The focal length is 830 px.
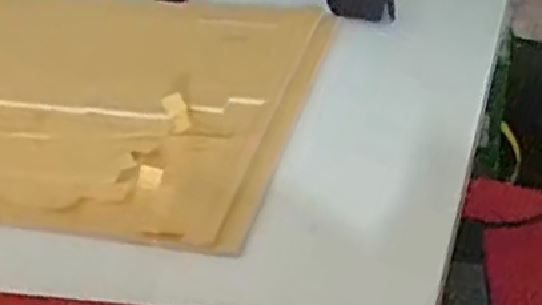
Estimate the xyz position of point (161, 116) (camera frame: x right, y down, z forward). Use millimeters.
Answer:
(-53, -17, 403)

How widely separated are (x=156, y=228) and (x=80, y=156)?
0.223 ft

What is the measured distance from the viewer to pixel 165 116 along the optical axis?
0.40 m

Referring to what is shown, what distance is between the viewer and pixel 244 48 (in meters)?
0.44

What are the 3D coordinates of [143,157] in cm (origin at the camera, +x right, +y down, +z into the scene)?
(-5.9, 0.3, 38.3)

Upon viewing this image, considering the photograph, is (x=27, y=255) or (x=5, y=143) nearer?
(x=27, y=255)

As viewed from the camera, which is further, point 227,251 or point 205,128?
point 205,128

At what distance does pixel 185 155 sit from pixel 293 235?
2.92 inches

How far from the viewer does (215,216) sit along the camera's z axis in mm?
351

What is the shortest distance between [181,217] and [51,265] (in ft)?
0.19

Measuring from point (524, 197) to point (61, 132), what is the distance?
469 millimetres

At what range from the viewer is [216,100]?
0.42m

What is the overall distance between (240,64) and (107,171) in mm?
96

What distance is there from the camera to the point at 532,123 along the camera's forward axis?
4.077 ft

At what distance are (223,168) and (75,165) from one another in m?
0.07

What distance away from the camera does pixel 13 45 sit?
1.591 feet

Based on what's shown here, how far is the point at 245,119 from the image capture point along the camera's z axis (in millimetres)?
402

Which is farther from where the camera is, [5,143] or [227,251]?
[5,143]

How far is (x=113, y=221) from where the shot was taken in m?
0.35

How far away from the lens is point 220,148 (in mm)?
386

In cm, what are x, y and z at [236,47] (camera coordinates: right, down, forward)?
(-1.9, -5.6, 44.7)
